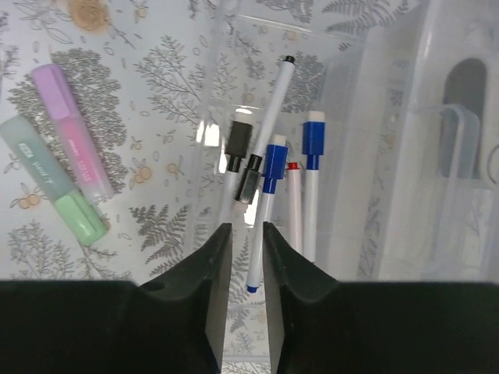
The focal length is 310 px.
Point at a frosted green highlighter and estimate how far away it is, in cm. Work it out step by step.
Pixel: (18, 132)
Edge pixels: (9, 120), (97, 239)
Size in pixels = √((97 − 9)² + (239 − 120)²) = 148 px
Actual size ≈ 12.0 cm
Distance from the camera = focal length × actual size ÷ size in pixels = 310 × 12.0 ÷ 148 = 25.1 cm
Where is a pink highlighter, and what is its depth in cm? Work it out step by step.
Pixel: (49, 78)
Edge pixels: (43, 65), (100, 199)
Size in pixels = √((100 − 43)² + (199 − 65)²) = 146 px
Actual size ≈ 11.4 cm
Distance from the camera = focal length × actual size ÷ size in pixels = 310 × 11.4 ÷ 146 = 24.2 cm
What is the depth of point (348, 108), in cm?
23.5
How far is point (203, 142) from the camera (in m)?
0.283
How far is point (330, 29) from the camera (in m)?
0.295
